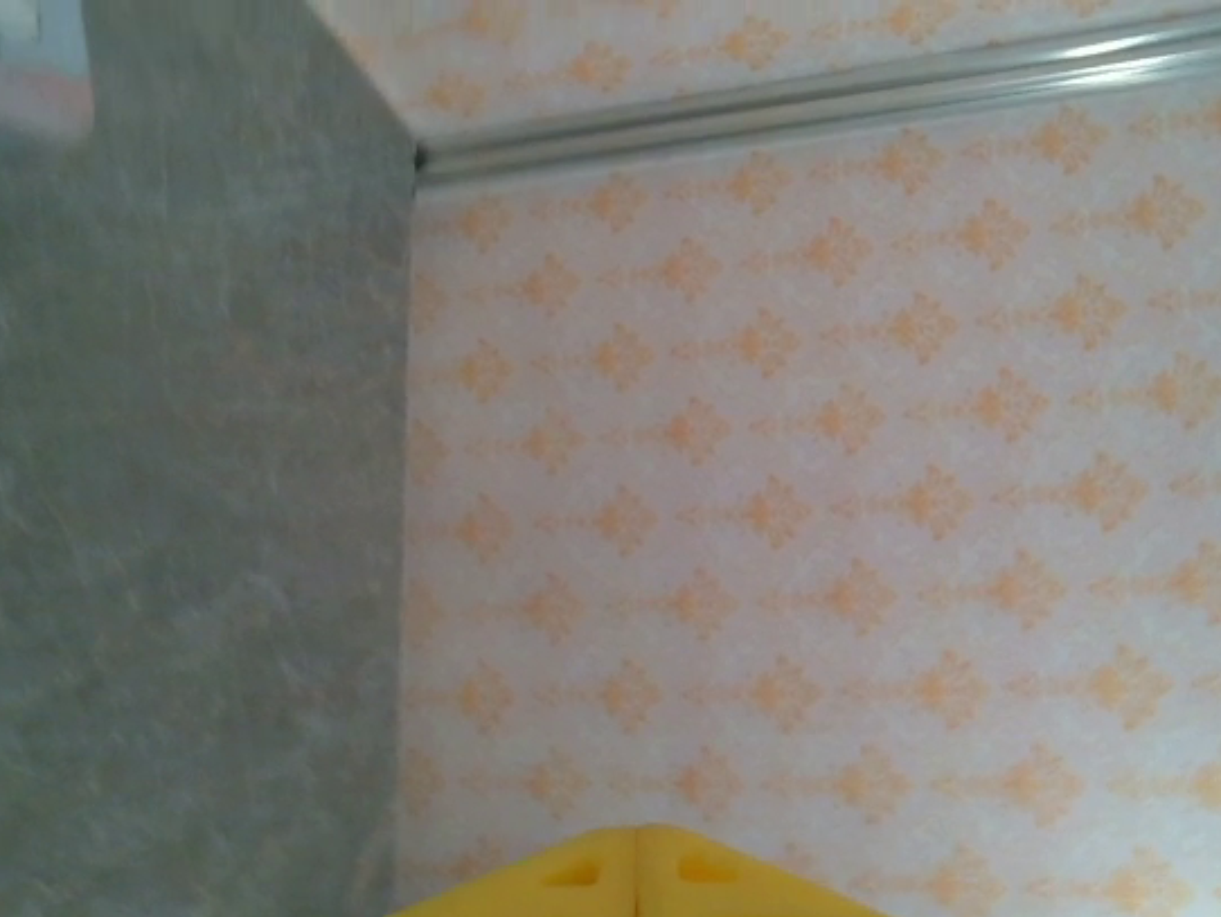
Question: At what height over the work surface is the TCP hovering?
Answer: 29.6 centimeters

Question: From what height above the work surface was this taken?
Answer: 31.7 centimeters

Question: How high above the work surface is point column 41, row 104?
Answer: 7.5 centimeters

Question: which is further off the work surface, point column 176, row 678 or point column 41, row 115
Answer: Point column 41, row 115

